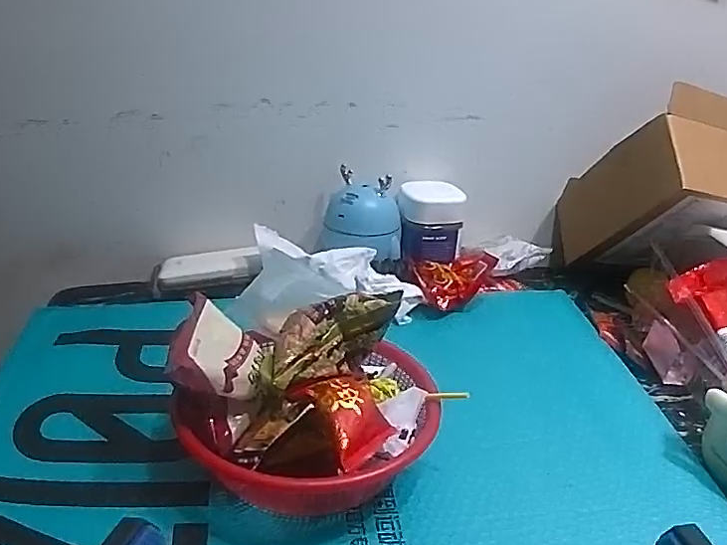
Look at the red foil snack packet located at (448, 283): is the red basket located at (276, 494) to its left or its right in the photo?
left
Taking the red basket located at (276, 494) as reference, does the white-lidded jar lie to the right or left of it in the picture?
right
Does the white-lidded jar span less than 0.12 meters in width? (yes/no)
yes
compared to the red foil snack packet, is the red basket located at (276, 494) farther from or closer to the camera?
closer
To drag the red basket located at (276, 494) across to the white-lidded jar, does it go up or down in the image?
up
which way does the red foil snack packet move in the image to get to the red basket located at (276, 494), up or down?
down
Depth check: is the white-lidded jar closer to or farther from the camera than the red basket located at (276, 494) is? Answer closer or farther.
farther
